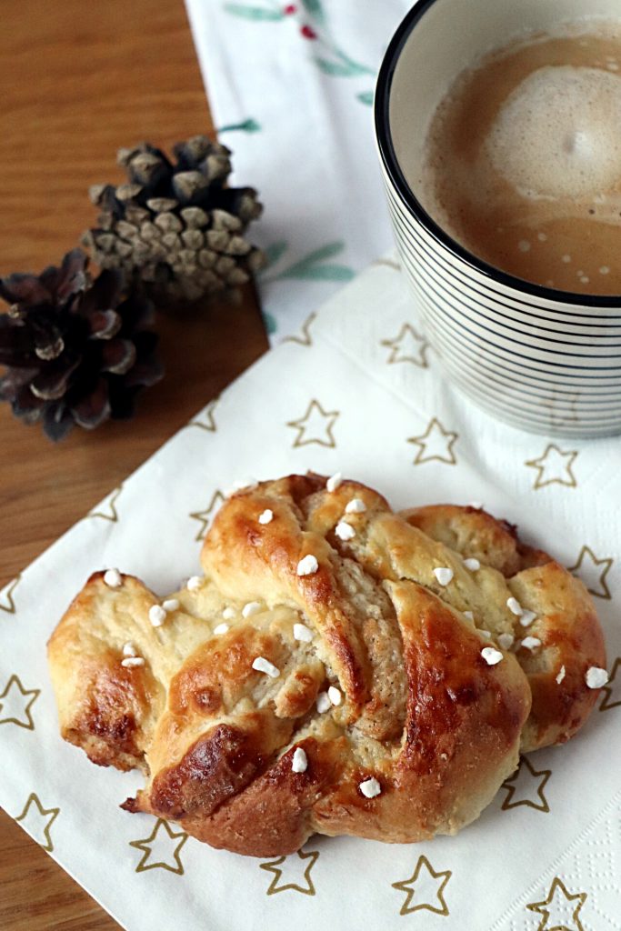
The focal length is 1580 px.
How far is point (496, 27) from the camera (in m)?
0.389
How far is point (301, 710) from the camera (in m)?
0.350
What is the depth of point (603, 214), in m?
0.367
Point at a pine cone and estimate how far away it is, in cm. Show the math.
Position in the image: (177, 222)
Edge pixels: (93, 186), (263, 261)
Span in the image = sqrt((263 - 93)^2 + (261 - 186)^2) = 186 px
Actual span: about 4.9 cm
Distance = focal length * actual span / span in the image = 1580 * 4.9 / 186 = 41.6 cm
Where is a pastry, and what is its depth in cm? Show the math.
Position in the image: (332, 667)
Edge pixels: (60, 701), (599, 637)
Span in the image = sqrt((599 - 60)^2 + (701 - 637)^2) = 543 px
Actual span: about 12.3 cm
Distance = focal length * actual span / span in the image = 1580 * 12.3 / 543 = 35.8 cm
